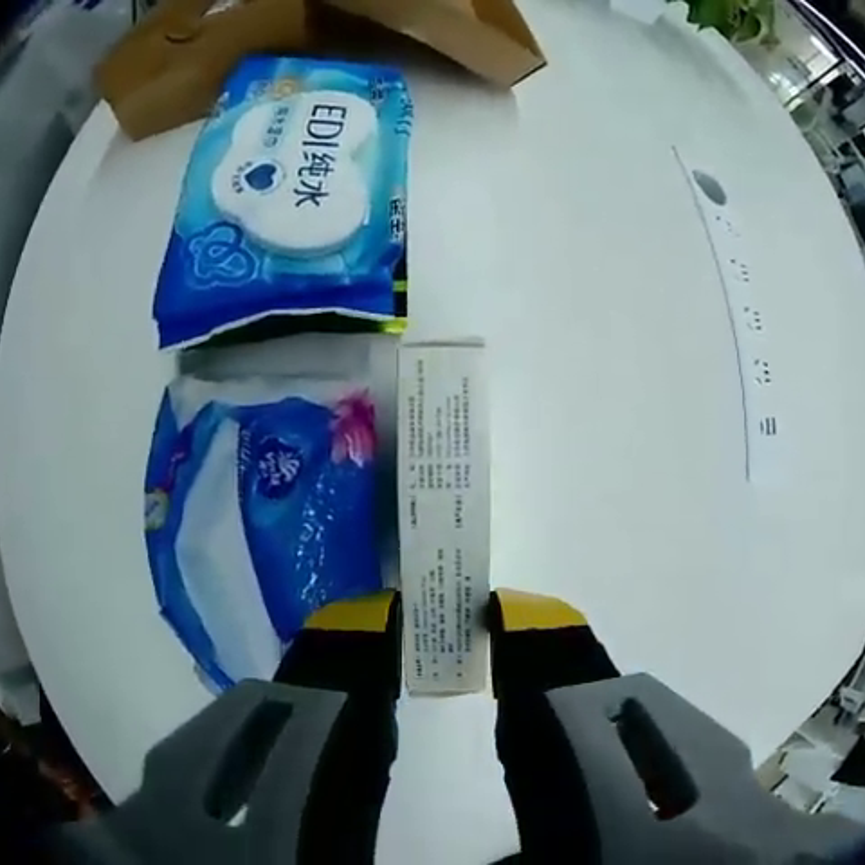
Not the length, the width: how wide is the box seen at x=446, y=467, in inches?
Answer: approx. 1.1 inches
